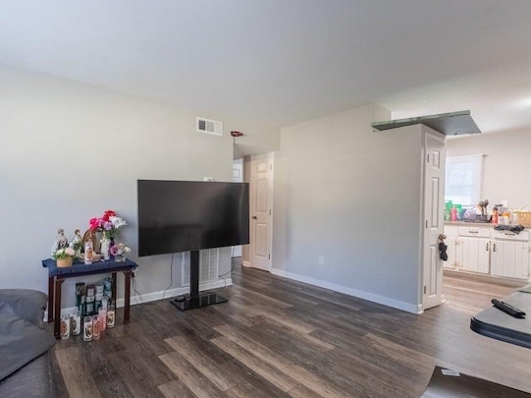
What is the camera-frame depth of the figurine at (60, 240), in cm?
301.8
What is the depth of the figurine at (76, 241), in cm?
311.3
